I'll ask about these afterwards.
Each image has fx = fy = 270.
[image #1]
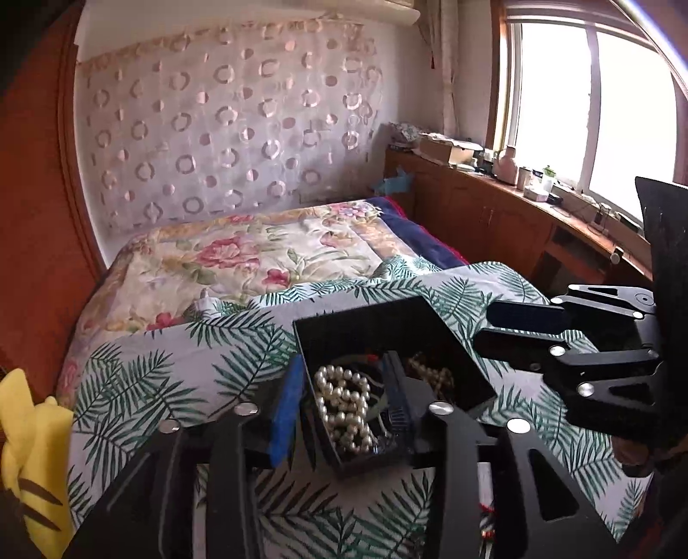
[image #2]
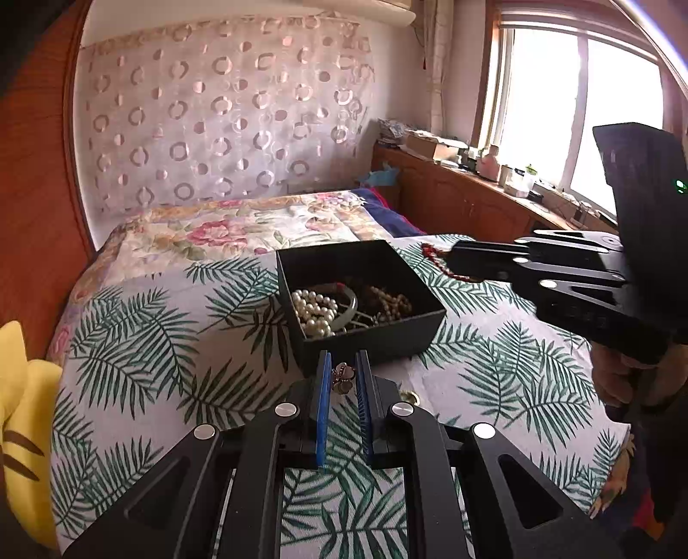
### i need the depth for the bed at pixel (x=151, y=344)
Roughly 215 millimeters.

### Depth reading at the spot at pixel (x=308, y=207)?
Roughly 1261 millimeters.

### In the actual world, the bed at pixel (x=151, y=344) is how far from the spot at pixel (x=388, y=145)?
Roughly 2235 millimeters.

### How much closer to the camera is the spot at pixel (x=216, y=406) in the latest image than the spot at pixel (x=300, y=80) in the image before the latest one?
1230 millimeters.

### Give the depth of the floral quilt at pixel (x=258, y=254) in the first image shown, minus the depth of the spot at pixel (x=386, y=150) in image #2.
-951 millimeters.

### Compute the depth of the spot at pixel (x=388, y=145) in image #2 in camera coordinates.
Roughly 1948 millimeters.

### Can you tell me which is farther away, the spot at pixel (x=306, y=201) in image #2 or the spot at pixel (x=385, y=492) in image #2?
The spot at pixel (x=306, y=201) in image #2.

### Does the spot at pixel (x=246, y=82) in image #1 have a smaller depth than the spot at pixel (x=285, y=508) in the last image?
No.

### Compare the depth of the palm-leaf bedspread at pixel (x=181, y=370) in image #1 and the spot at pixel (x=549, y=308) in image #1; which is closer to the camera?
The spot at pixel (x=549, y=308) in image #1.

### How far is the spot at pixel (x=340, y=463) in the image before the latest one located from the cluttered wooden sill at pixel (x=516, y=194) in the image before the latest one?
Roughly 1488 millimeters.

